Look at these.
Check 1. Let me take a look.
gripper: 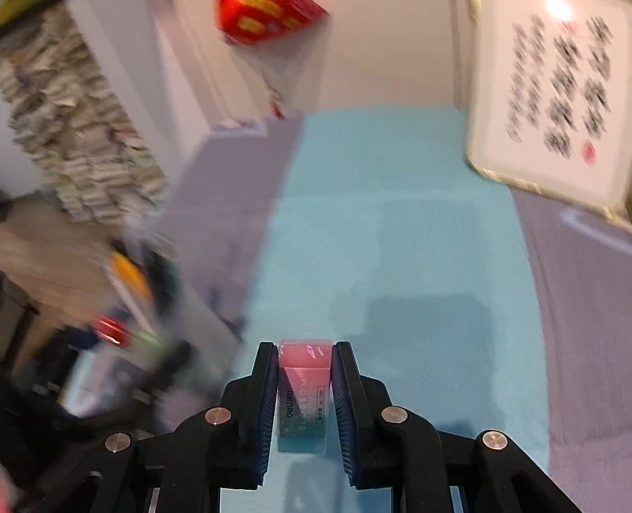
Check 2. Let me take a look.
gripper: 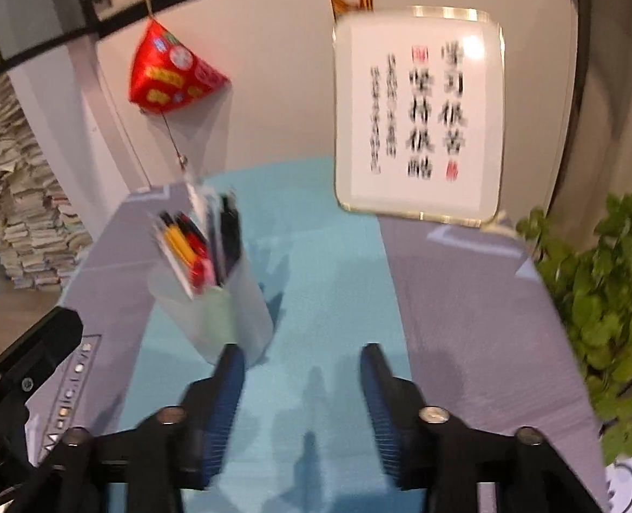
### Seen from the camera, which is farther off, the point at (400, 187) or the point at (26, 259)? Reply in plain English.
The point at (26, 259).

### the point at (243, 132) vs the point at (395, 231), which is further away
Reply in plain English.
The point at (243, 132), it's more distant.

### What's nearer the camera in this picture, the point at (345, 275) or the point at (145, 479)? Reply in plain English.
The point at (145, 479) is closer.

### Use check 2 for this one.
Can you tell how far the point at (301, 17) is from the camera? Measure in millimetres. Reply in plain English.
504 mm from the camera.

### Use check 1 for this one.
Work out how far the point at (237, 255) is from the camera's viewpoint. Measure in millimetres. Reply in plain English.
328 mm from the camera.

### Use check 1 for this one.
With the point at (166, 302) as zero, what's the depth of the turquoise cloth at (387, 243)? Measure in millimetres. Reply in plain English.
107 mm.

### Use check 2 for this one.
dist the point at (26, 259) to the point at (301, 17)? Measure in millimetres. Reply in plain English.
I'd say 1443 mm.

